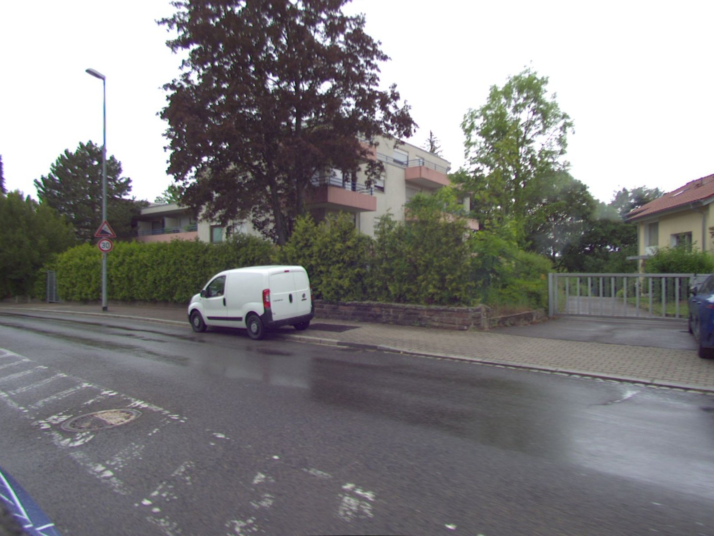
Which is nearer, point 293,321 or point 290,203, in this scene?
point 293,321

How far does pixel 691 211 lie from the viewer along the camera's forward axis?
2347cm

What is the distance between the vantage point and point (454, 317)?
10.9 metres

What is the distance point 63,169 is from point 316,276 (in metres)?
34.7

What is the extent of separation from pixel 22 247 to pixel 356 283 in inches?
1065

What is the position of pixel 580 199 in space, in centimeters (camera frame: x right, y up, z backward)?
(2716, 801, -5372)

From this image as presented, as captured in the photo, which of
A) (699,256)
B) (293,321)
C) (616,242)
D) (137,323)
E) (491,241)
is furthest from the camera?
(616,242)

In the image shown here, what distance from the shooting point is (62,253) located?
32.1 metres

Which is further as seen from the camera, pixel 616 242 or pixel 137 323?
pixel 616 242

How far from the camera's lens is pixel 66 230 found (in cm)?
3177

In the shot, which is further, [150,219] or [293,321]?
[150,219]

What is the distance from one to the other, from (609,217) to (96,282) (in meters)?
56.2

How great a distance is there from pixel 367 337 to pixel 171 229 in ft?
111

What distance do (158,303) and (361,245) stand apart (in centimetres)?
1207

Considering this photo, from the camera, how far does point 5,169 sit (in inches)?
1795

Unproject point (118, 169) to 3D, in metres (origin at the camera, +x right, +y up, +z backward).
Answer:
(-21.71, 8.69, -40.76)

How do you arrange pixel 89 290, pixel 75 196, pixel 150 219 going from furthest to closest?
pixel 150 219, pixel 75 196, pixel 89 290

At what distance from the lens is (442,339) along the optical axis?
9640 millimetres

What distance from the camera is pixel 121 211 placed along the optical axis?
123 ft

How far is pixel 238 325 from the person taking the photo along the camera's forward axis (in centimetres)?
1108

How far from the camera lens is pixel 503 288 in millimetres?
12316

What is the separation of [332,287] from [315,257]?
107 cm

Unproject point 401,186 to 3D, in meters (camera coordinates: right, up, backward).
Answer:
(3.09, 5.52, -30.85)
